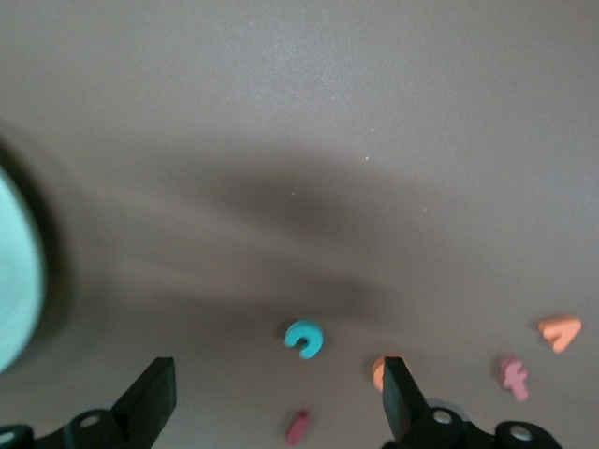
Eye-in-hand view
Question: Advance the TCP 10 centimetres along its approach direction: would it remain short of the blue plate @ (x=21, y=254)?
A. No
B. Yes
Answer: A.

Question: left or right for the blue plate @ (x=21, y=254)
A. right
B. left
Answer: B.

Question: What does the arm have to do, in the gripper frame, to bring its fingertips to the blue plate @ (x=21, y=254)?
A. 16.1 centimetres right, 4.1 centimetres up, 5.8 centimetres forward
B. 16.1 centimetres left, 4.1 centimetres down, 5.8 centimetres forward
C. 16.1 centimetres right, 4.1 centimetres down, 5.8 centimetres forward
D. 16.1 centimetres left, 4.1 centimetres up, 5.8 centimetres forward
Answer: D.

